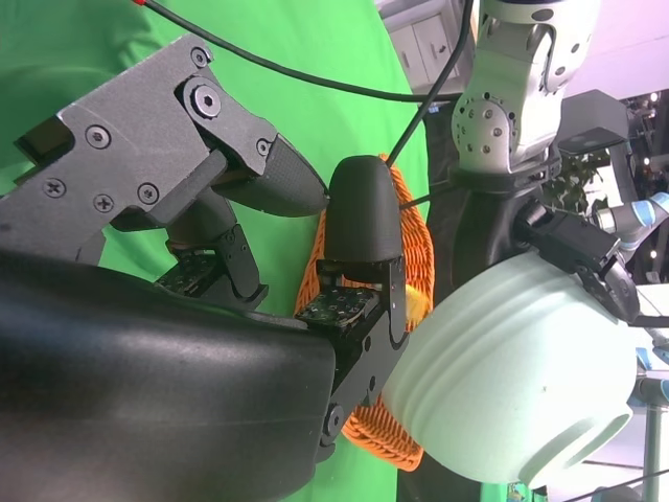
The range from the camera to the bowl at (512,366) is 24.5 centimeters.
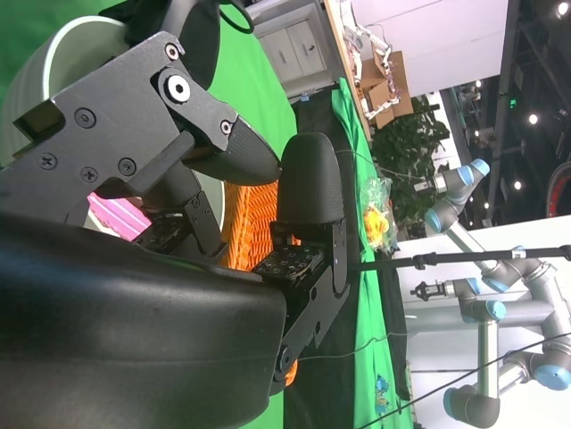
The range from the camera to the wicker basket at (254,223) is 58.4 centimeters.
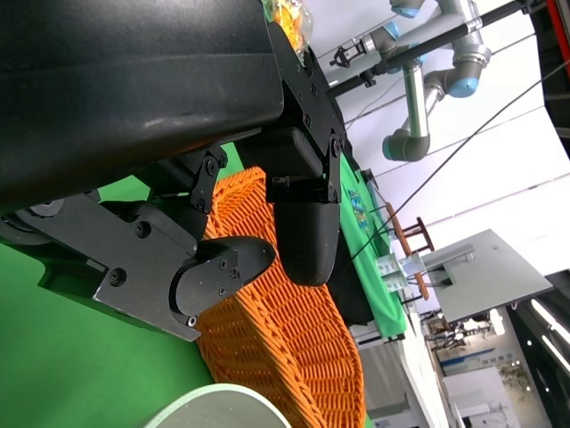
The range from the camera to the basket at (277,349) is 26.1 centimeters.
